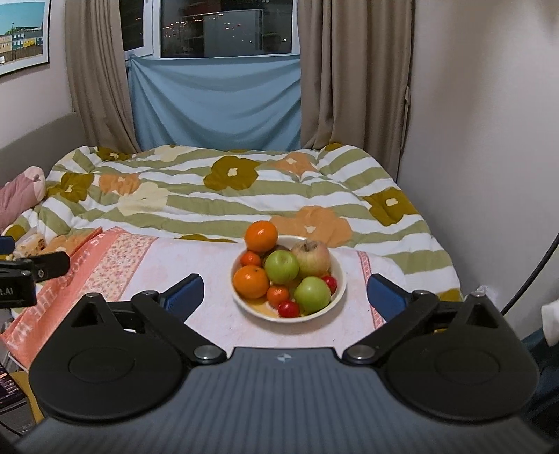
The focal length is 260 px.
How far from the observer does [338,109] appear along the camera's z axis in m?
1.253

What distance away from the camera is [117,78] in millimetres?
1228

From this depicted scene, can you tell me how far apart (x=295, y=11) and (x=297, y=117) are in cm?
71.6

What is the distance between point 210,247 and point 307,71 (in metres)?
1.127

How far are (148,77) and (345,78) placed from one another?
4.085ft

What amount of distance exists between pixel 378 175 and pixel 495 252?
639 mm

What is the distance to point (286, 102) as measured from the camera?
153.1cm

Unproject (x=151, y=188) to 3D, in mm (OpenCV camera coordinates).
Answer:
(-600, -127, 1077)

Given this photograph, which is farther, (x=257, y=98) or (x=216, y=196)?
(x=257, y=98)

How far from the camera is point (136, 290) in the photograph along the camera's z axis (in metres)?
0.423

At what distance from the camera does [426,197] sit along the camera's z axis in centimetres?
121.7

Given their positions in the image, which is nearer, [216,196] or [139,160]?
[216,196]

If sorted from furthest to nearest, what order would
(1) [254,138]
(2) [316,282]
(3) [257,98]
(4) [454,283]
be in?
(1) [254,138]
(3) [257,98]
(4) [454,283]
(2) [316,282]

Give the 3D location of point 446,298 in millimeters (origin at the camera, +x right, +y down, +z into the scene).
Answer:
(464, 234, 611)

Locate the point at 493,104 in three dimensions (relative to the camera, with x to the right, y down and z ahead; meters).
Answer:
(0.756, -0.400, 0.640)

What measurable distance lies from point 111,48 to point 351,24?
141.8cm

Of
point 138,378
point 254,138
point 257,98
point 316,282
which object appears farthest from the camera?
point 254,138

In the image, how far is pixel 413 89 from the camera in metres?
1.230

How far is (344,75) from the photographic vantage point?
3.893 feet

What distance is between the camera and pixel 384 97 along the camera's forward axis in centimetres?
132.1

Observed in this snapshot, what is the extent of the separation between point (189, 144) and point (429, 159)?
4.860 feet

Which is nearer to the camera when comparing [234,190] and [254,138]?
[234,190]

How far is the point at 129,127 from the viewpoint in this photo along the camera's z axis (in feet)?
4.758
